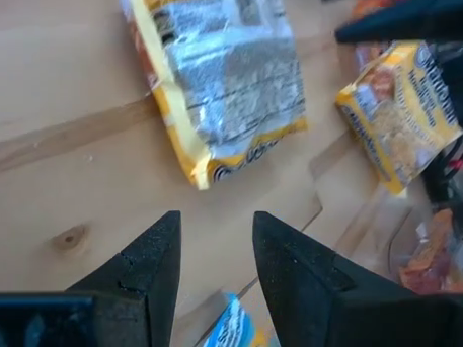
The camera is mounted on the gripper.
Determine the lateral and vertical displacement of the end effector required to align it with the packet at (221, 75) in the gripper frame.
right by 0.6 centimeters and up by 4.3 centimeters
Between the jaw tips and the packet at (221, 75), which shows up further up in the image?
the packet at (221, 75)
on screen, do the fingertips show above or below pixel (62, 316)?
above
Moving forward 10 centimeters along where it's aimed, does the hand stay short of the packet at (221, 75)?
nope
